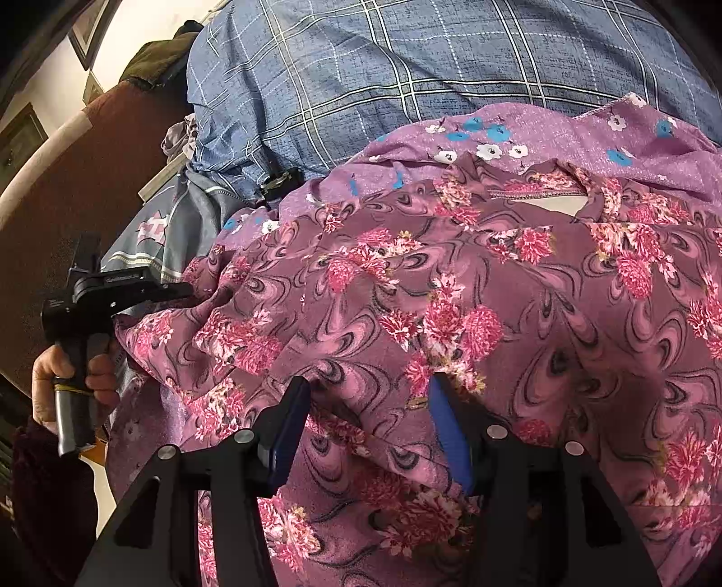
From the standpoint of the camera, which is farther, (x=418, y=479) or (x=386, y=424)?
(x=386, y=424)

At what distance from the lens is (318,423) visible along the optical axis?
120 mm

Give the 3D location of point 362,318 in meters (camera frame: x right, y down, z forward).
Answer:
(-0.002, 0.005, 0.144)

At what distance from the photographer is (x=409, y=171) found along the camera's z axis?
0.237 meters

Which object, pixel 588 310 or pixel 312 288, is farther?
pixel 312 288

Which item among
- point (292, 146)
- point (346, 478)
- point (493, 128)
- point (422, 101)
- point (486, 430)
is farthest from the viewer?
point (292, 146)

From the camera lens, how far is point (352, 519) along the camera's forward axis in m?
0.089

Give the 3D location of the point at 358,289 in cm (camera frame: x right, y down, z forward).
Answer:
(-0.4, -1.0, 15.0)

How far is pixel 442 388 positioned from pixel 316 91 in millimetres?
378

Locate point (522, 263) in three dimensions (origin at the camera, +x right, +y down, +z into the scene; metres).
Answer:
(0.079, -0.022, 0.122)

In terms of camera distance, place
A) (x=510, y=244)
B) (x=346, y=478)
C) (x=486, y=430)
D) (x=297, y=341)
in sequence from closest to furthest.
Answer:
(x=486, y=430) → (x=346, y=478) → (x=510, y=244) → (x=297, y=341)

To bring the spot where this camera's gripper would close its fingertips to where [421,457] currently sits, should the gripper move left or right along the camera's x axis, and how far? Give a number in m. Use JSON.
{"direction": "right", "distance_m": 0.020}

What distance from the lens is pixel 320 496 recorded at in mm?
99

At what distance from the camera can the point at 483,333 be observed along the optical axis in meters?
0.114

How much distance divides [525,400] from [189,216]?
0.461 m

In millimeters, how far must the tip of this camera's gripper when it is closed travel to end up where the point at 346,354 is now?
19

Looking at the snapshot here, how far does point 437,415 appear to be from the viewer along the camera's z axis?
96 millimetres

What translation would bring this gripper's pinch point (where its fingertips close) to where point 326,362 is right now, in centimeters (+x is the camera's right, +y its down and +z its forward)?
(-2.1, -0.9, 0.7)

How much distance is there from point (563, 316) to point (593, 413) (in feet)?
0.143

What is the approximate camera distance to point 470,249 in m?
0.140

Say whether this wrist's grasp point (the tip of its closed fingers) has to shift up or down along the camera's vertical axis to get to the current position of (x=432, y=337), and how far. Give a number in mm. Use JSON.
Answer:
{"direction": "up", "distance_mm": 23}

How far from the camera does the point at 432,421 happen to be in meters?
0.105

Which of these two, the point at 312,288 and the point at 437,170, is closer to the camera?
the point at 312,288

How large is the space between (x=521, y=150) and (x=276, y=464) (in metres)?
0.273

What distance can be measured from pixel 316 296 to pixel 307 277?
0.021 meters

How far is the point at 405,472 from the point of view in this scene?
0.093 metres

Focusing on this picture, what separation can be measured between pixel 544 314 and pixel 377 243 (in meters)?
0.112
